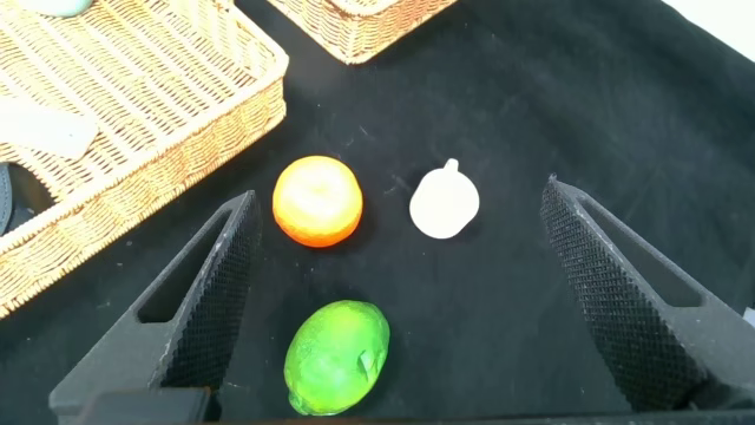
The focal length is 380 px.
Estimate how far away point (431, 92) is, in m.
0.442
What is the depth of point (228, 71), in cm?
38.5
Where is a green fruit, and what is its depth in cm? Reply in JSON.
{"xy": [336, 354], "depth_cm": 24.0}
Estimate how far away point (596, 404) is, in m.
0.310
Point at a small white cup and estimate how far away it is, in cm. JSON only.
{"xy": [444, 206], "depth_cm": 32.9}
